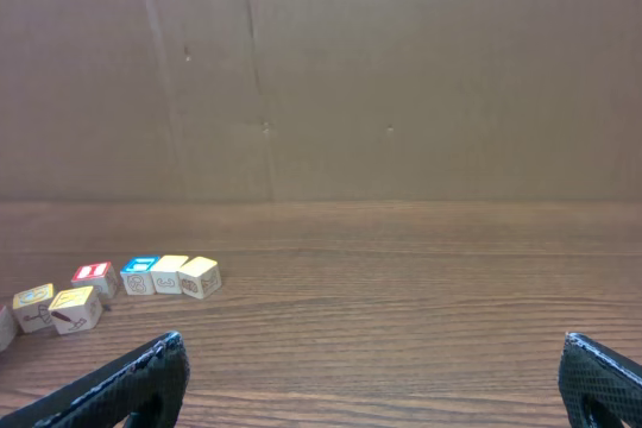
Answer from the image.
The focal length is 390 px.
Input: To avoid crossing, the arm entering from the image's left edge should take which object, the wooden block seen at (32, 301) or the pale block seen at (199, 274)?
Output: the wooden block
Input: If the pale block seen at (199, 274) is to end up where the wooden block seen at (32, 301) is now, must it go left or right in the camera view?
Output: left
